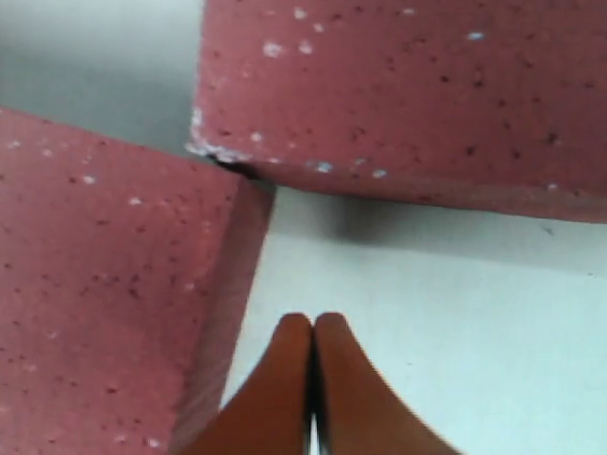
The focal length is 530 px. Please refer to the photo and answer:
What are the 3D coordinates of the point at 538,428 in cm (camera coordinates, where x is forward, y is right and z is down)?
(14.8, 6.4, 5.5)

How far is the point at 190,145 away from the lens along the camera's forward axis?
0.375ft

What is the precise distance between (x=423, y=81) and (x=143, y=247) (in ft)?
0.22

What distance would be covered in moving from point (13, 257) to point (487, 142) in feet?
0.33

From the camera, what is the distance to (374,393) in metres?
0.08

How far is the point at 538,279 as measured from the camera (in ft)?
0.49

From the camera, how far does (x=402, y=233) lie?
0.15 metres

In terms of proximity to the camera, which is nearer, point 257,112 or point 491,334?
point 257,112

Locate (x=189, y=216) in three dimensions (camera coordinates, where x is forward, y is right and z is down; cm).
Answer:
(11.2, -2.4, -0.2)

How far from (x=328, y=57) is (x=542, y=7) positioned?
0.04 m

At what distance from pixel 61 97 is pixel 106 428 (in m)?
0.11

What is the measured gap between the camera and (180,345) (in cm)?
11.0

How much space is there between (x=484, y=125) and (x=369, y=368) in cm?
5.4

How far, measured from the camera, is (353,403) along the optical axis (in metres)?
0.08

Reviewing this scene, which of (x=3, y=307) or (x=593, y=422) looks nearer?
(x=3, y=307)

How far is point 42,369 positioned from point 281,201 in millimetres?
77

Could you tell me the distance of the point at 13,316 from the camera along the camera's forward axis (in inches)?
4.43

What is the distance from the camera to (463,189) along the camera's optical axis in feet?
0.38

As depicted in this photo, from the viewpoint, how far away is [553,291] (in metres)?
0.15

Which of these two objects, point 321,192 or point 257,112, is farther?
point 321,192

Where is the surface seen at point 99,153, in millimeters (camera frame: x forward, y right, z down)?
(114, -43, -16)
